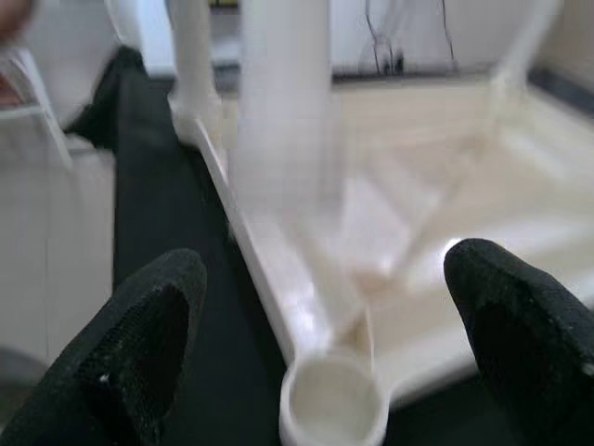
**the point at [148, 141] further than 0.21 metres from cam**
Yes.

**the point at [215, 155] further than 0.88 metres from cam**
No.

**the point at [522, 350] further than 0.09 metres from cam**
No.

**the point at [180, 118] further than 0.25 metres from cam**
Yes.

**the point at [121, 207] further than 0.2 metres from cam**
Yes.

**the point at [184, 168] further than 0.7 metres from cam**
No.

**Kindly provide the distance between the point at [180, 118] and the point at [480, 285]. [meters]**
0.368 metres.

